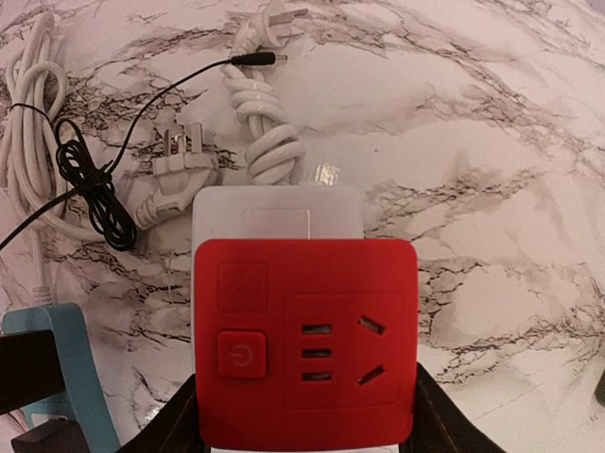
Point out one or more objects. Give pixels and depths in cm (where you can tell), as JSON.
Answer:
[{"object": "white power strip", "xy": [276, 212], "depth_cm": 14.6}, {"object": "red cube plug", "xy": [304, 341], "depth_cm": 7.8}, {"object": "thin black cable", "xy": [90, 180]}]

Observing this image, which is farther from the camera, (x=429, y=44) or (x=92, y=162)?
(x=429, y=44)

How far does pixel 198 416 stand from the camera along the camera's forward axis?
3.03 inches

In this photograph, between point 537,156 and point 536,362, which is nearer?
point 536,362

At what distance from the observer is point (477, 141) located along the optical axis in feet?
0.59

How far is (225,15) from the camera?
7.82 inches

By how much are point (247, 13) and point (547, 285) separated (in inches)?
10.89

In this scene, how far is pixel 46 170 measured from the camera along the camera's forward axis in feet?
0.54

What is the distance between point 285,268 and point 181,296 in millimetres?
110

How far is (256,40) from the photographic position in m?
0.19

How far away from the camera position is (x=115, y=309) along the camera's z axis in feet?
0.55

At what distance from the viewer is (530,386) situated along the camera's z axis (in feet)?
0.51

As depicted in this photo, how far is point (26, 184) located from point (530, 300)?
322 mm

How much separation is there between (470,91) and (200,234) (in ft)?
0.63

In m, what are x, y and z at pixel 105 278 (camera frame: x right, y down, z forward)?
(-0.113, 0.033, 0.170)

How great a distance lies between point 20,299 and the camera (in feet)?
0.55

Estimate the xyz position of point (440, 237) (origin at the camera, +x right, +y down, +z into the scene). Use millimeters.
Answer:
(82, 8, 171)
